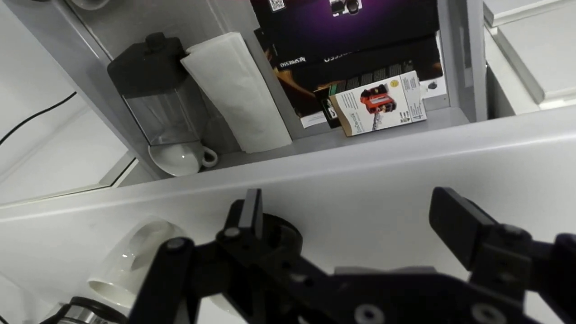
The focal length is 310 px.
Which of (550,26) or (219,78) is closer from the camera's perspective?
(550,26)

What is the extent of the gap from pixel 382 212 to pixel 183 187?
0.237m

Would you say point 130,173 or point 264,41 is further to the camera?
point 130,173

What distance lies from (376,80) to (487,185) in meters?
0.191

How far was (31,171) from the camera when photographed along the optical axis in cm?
77.1

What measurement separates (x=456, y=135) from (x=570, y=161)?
7.6cm

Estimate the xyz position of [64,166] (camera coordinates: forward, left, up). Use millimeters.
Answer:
(688, 501, -10)

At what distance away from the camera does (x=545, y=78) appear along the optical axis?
0.282 meters

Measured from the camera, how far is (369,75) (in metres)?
0.411

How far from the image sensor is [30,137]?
3.049ft

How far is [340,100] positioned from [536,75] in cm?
20.7

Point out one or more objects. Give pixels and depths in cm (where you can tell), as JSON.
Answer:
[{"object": "white cup", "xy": [178, 158], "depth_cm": 58.9}, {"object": "Nespresso box", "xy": [343, 30], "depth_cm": 38.9}, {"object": "black-topped clear container", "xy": [153, 85]}, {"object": "small carton", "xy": [379, 103], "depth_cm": 41.1}, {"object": "white mug", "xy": [135, 261], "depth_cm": 35.3}, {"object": "black mug", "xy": [285, 236], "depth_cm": 30.9}]

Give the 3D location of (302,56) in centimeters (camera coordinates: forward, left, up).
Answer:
(42.4, -2.0, 14.4)

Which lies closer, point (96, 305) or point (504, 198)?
point (504, 198)

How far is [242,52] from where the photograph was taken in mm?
424

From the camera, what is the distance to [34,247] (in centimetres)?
62.2

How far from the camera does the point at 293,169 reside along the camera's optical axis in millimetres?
317

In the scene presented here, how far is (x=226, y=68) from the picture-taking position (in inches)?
17.32
